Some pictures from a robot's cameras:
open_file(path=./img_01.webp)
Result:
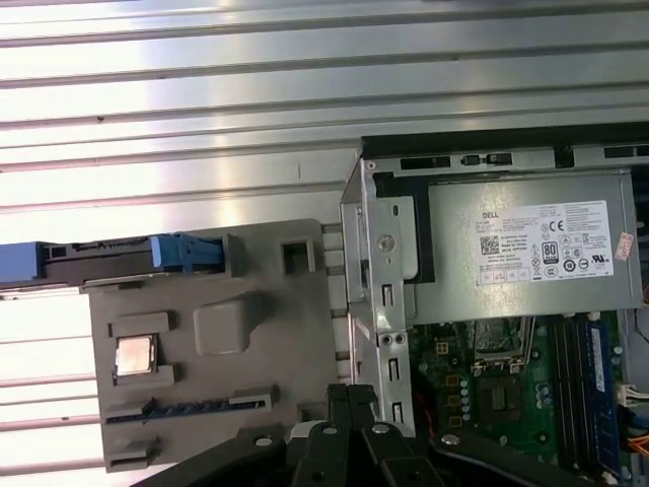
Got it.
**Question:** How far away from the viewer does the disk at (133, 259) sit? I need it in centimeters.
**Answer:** 22.1 centimetres.

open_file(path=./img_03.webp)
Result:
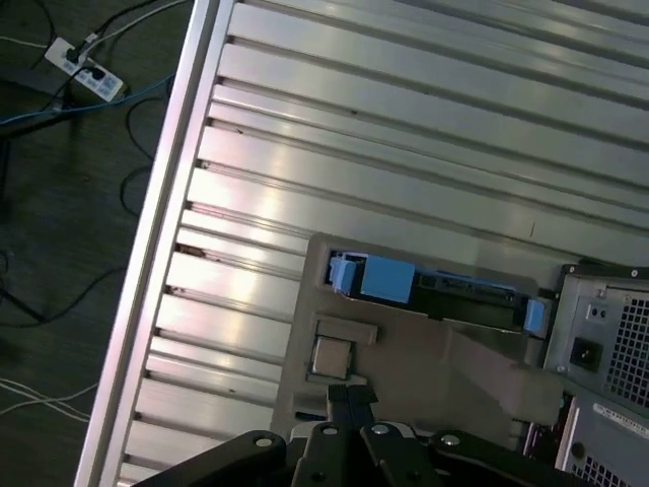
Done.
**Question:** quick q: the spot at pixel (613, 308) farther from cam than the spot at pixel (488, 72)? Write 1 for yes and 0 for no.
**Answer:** 0

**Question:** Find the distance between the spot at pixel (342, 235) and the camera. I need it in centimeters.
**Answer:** 37.4 centimetres.

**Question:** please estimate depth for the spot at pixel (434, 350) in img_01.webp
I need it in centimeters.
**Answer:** 35.7 centimetres.

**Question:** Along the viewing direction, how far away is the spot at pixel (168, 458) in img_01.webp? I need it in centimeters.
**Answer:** 36.1 centimetres.

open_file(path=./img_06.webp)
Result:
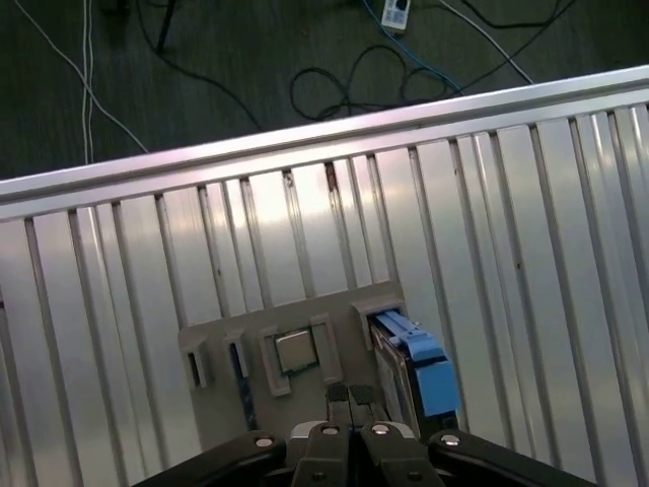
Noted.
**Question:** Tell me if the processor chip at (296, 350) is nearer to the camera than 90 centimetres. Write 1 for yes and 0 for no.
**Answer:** 1

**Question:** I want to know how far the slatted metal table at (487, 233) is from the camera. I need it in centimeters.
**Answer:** 38.1 centimetres.

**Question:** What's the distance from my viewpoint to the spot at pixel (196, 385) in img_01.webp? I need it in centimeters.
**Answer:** 36.3 centimetres.

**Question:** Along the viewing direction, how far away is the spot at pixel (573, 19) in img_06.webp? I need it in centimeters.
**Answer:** 126.0 centimetres.

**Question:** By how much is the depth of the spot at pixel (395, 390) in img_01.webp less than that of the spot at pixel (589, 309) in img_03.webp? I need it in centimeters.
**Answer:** 14.5 centimetres.

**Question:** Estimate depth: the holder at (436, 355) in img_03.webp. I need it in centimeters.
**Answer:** 36.8 centimetres.

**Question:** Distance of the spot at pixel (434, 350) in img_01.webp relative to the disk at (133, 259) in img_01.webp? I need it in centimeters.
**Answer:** 26.0 centimetres.

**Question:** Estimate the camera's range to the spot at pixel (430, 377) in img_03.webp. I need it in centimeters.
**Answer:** 36.7 centimetres.

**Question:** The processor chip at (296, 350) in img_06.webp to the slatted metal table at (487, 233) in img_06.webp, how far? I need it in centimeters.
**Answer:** 20.9 centimetres.

